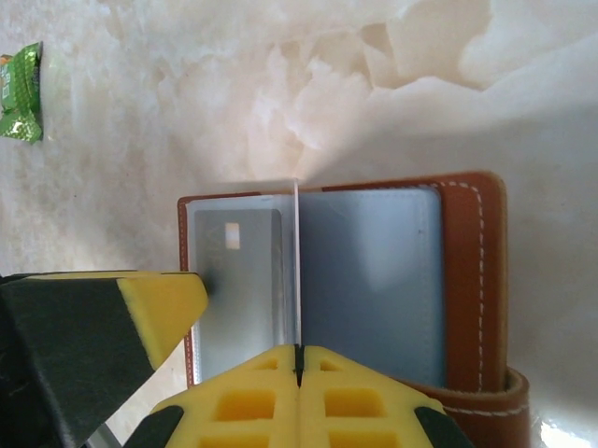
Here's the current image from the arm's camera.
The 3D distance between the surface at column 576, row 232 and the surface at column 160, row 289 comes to 0.131 m.
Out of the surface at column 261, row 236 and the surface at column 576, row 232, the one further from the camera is the surface at column 261, row 236.
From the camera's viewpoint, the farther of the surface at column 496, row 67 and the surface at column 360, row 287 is the surface at column 360, row 287.
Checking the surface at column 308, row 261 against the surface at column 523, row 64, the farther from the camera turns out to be the surface at column 308, row 261.
